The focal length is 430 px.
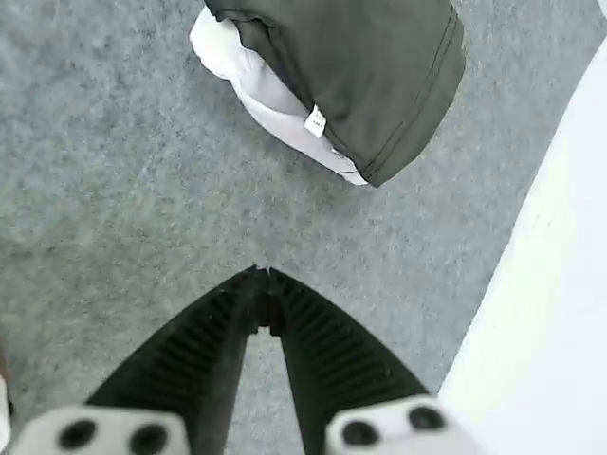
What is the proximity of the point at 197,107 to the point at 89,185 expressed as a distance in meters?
0.073

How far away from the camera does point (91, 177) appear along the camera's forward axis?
22.5cm

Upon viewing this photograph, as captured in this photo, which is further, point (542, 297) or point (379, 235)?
point (542, 297)

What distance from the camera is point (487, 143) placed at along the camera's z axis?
0.420 meters

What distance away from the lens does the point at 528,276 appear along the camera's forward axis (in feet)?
1.589

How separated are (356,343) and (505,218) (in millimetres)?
425

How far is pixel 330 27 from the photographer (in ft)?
0.720

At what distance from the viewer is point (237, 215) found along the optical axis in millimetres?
277

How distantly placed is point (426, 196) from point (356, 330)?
30.1 centimetres

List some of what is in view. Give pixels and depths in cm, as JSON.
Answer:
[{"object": "folded white shirt", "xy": [252, 81], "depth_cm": 22.8}, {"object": "folded dark green shirt", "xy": [360, 66], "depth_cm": 24.2}]

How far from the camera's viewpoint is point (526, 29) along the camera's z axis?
422mm

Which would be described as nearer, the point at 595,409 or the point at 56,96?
the point at 56,96

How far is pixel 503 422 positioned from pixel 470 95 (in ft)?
1.092

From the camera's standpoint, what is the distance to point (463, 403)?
1.581 ft

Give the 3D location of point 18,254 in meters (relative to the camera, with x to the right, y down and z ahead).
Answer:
(-0.138, 0.016, 0.213)

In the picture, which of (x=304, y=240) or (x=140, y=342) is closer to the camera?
(x=140, y=342)

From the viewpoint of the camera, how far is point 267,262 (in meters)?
0.298

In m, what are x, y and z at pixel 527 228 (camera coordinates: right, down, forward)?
(0.264, 0.007, 0.497)
